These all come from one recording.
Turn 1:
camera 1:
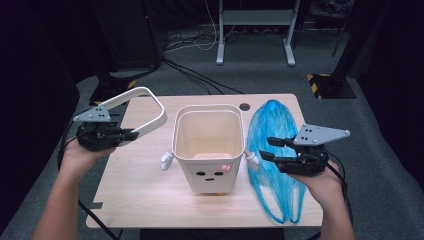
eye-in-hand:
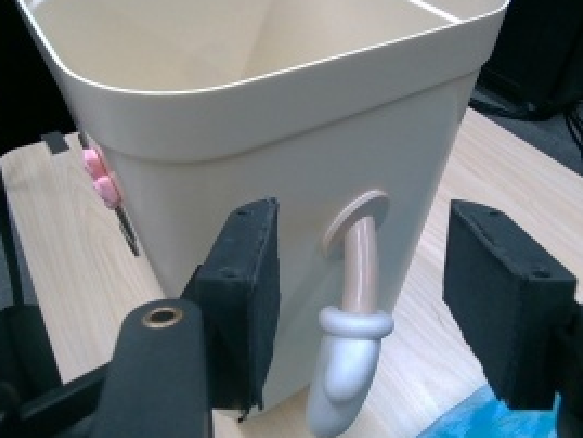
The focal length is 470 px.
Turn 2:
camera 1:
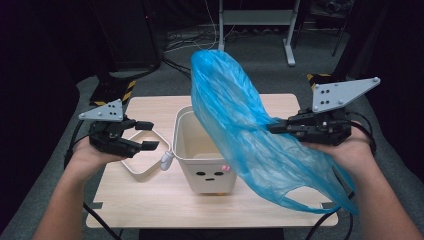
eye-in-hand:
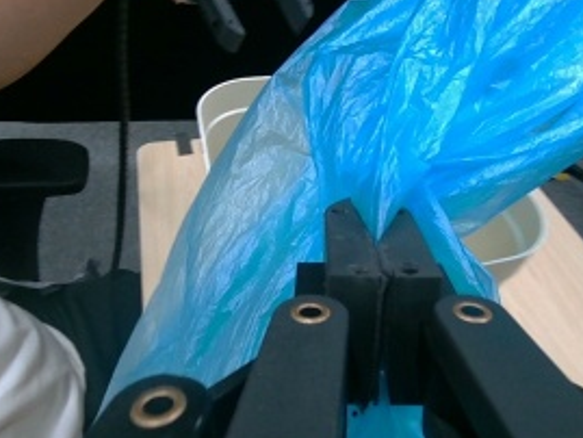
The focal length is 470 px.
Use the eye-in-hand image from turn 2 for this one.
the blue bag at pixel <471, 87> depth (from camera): 12 cm
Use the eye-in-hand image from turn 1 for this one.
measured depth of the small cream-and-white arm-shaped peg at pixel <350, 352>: 17 cm
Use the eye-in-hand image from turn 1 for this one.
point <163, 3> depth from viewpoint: 26 cm
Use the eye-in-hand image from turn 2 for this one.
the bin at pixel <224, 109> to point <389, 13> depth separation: 16 cm
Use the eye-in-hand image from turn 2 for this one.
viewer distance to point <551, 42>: 12 cm
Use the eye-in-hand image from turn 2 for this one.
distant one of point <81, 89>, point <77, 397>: Point <81, 89>
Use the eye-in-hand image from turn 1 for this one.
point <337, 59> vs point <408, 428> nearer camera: Point <337, 59>
